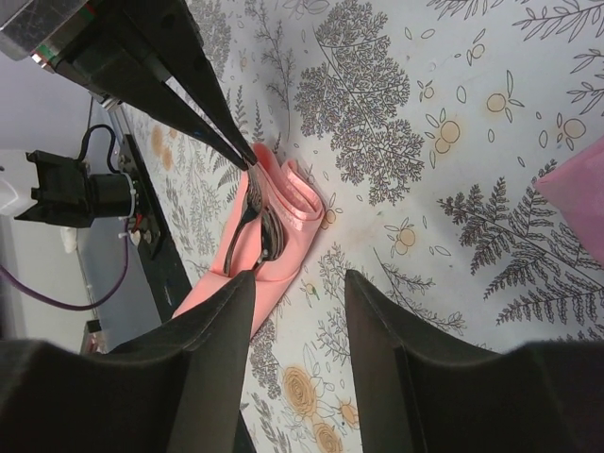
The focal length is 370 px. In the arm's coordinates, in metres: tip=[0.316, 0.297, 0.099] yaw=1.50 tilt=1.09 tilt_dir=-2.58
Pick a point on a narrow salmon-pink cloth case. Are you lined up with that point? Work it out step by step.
Narrow salmon-pink cloth case: at (296, 203)
Where the gripper would land if lowered straight down: (416, 257)
Offset right in the image ≈ -0.083 m
Offset up in the image ≈ 0.030 m
Image right, in the arm's axes = (cos(yaw), sin(yaw)) = (cos(1.50), sin(1.50)) = (0.071, 0.997)
Image up, in the arm's axes = (-sin(yaw), cos(yaw)) = (-0.997, 0.071)
Move = offset right × image right + offset up × image up = -0.083 × (0.071, 0.997) + 0.030 × (-0.997, 0.071) = (-0.036, -0.081) m
Target = tip + move = (0.316, 0.297) + (-0.036, -0.081) = (0.280, 0.216) m
Length of the move = √((-0.036)² + (-0.081)²) = 0.089 m
Lined up (within 0.02 m)? 0.089 ≥ 0.02, so no
